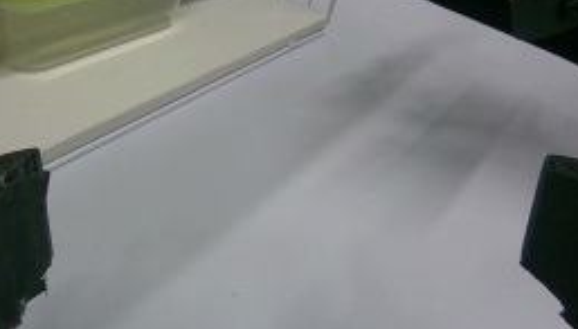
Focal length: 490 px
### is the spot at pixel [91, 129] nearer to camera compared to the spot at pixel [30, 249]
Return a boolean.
false

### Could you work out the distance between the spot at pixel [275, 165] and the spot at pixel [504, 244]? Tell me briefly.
13.1cm

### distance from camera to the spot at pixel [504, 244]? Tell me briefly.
About 27.6cm.

